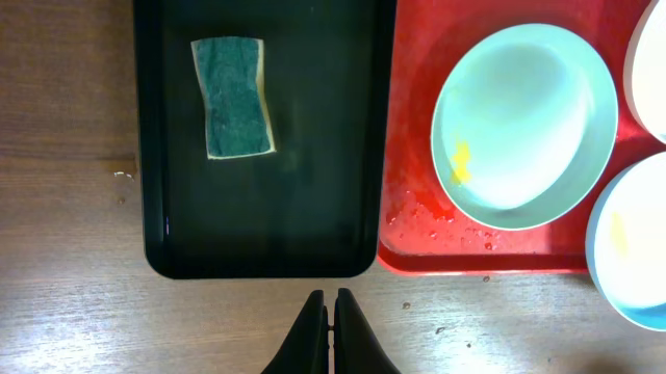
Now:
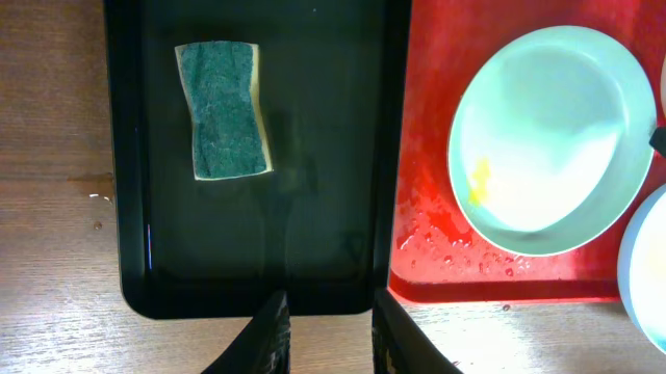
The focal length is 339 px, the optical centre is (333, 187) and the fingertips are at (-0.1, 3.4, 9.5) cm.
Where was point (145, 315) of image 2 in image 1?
[165, 275]
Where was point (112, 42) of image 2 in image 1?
[139, 37]
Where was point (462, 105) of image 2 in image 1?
[443, 94]
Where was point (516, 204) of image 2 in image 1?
[494, 183]
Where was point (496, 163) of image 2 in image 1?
[475, 147]
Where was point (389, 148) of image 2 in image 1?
[378, 134]
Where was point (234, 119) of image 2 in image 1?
[243, 105]
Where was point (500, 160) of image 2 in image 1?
[478, 144]
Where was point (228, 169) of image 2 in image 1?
[237, 149]
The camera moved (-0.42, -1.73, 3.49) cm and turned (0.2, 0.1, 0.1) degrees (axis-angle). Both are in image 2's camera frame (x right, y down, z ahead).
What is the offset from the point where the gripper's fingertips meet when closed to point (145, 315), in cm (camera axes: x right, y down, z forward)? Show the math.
In image 1: (165, 275)
Lens distortion: small
Corrected for the turn = (165, 275) rotated by (-0.2, -0.1, -0.1) degrees = (164, 277)
Parallax in y = 277 − 315 = -38 px
Pixels from centre = 277 − 187 = 90 px
Depth = (focal length × move down − pixels from centre × move ahead) ÷ parallax = (339 × (-1.73) − 90 × 3.49) ÷ (-38) = (-586.47 − 314.1) ÷ (-38) = -900.57 ÷ (-38) = 23.7 cm
Right of the camera ≈ -13.4 cm
Down from the camera ≈ 9.0 cm
Offset = (right, down, depth) − fingertips = (-13.4, 9.0, 23.7) − (-0.1, 3.4, 9.5) = (-13.3, 5.6, 14.2) cm
Would closing now pinch that exact spot? no
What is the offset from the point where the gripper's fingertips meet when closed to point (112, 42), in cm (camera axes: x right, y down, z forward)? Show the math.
In image 1: (139, 37)
Lens distortion: small
Corrected for the turn = (139, 37) rotated by (-0.2, -0.1, -0.1) degrees = (138, 39)
Parallax in x = 138 − 112 = 26 px
Pixels from centre = 138 − 333 = -195 px
Depth = (focal length × move right − pixels from centre × move ahead) ÷ parallax = (339 × (-0.42) − (-195) × 3.49) ÷ 26 = (-142.38 − (-680.55)) ÷ 26 = 538.17 ÷ 26 = 20.7 cm
Right of the camera ≈ -13.7 cm
Down from the camera ≈ -9.0 cm
Offset = (right, down, depth) − fingertips = (-13.7, -9.0, 20.7) − (-0.1, 3.4, 9.5) = (-13.6, -12.4, 11.2) cm
Would closing now pinch that exact spot? no
